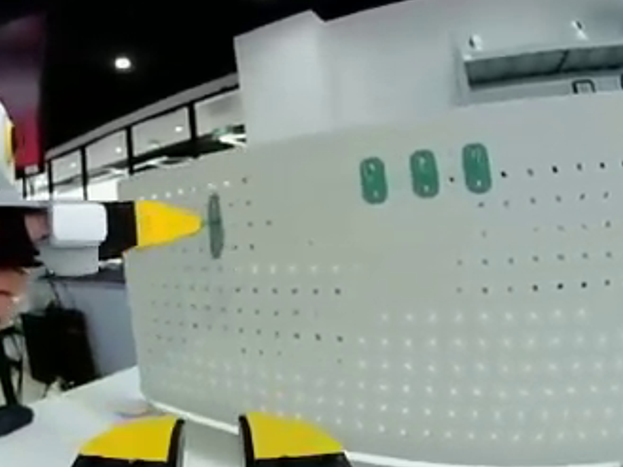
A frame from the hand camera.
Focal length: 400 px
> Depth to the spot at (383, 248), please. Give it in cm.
39.7
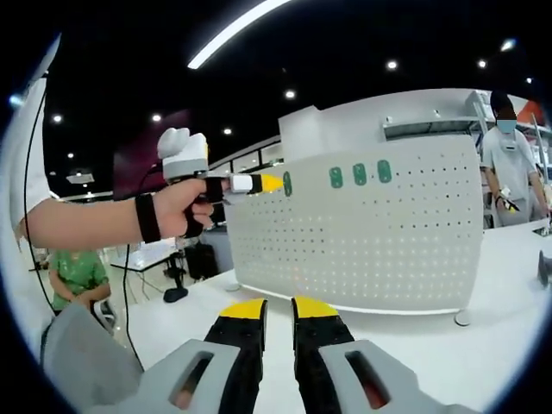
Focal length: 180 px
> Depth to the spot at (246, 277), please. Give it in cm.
59.1
